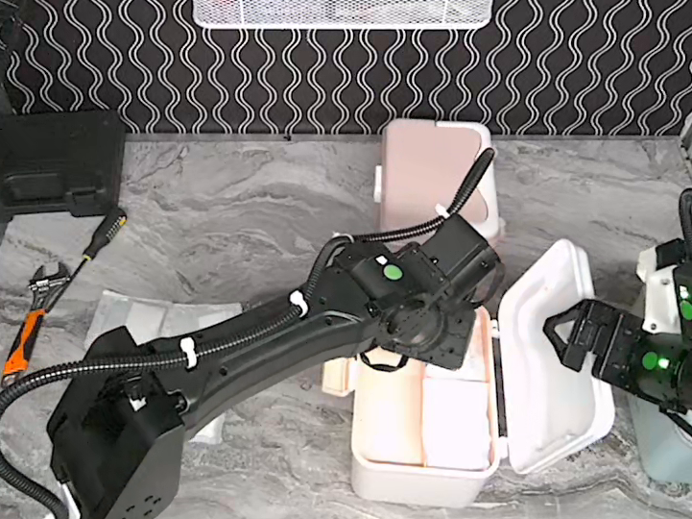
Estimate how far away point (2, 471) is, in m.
0.481
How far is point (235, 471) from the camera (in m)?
0.881
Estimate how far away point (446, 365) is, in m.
0.745
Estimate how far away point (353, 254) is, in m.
0.600
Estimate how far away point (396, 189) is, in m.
0.978
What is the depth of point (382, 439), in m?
0.748
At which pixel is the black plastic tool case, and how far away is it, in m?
(33, 166), 1.125 m
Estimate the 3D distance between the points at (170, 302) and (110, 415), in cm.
50.7
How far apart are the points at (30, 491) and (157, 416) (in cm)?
12.4
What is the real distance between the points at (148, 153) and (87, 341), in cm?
36.0
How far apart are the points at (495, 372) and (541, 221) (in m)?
0.365
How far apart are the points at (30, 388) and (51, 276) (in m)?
0.638
